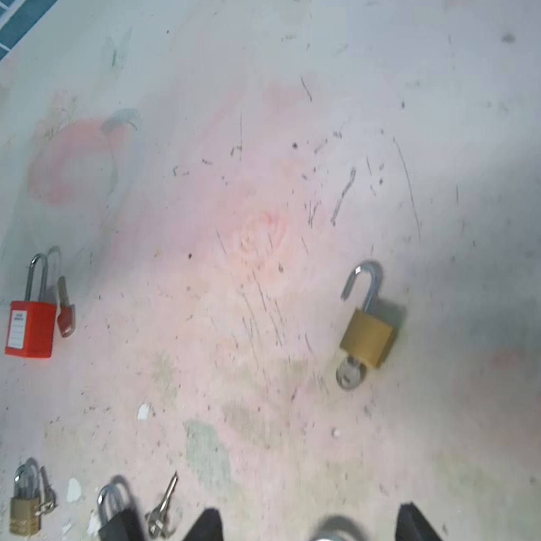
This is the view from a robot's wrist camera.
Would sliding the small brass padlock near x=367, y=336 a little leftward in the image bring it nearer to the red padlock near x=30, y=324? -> yes
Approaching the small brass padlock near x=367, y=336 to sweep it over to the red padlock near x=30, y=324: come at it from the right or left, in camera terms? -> right
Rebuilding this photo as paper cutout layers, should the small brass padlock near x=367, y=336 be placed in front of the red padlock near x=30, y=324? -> yes
